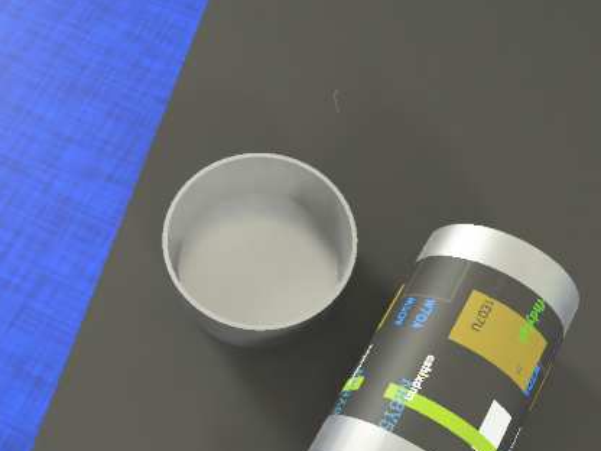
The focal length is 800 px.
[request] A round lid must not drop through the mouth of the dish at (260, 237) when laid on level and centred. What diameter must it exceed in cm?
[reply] 7.3 cm.
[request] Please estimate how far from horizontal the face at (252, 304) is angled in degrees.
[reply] 0°.
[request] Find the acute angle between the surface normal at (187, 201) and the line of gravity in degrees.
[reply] 84°.
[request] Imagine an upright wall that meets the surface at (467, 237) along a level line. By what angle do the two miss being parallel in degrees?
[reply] 53°.
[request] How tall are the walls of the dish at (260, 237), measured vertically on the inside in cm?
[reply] 2.8 cm.
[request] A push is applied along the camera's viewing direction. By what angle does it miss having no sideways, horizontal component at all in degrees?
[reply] 26°.
